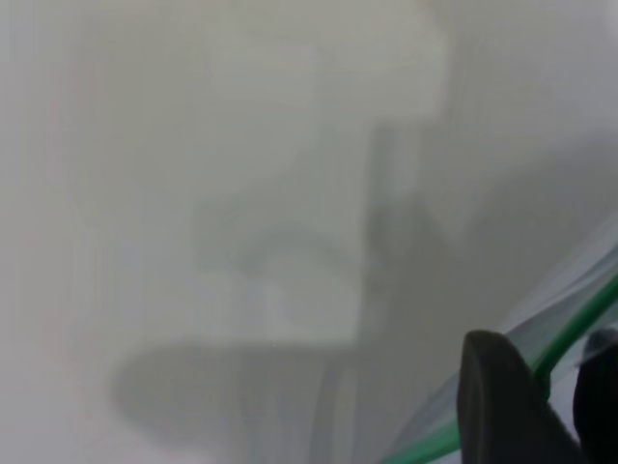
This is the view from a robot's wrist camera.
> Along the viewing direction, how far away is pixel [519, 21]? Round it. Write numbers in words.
twenty-seven centimetres
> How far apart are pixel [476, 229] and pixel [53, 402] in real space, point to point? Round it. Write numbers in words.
eighteen centimetres
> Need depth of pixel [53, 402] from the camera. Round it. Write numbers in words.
twenty-one centimetres
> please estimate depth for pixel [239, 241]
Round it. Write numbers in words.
twenty-four centimetres
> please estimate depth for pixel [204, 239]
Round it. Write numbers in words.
twenty-three centimetres
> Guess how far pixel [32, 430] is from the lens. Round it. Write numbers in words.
twenty-one centimetres
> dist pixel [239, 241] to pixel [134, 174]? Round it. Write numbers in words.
five centimetres
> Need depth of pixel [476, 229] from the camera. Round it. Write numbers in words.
twenty-five centimetres
